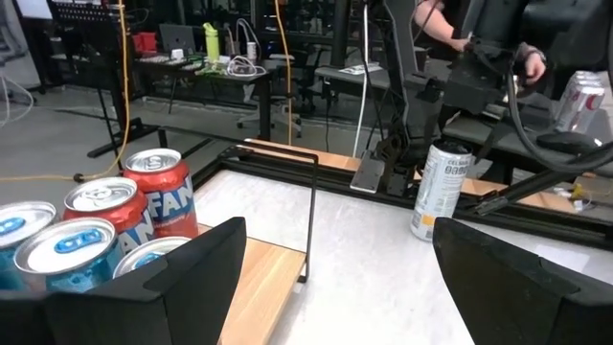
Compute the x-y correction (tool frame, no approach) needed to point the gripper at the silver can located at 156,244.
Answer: The move is 10.5 cm left and 5.0 cm down.
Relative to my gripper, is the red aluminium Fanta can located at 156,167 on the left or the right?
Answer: Easy: left.
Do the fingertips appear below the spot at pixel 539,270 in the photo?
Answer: No.
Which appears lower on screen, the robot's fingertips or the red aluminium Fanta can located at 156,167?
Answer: The robot's fingertips are lower in the picture.
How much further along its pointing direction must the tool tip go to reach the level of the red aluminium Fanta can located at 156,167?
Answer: Approx. 19.1 cm.
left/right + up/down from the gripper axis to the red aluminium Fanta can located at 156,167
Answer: To center the red aluminium Fanta can located at 156,167 on the tool axis, the gripper moves 16.1 cm left and 4.1 cm down.
